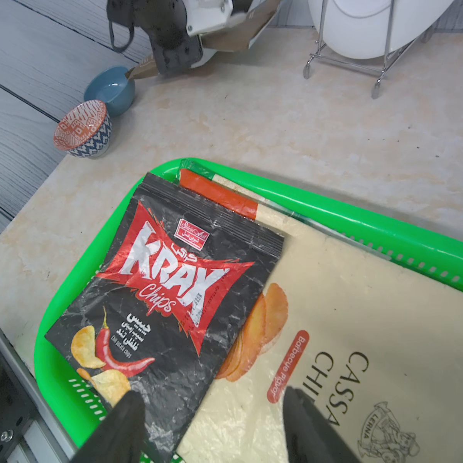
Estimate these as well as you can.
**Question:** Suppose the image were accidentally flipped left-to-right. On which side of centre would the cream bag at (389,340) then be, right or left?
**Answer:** left

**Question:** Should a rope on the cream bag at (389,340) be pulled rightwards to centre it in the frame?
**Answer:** no

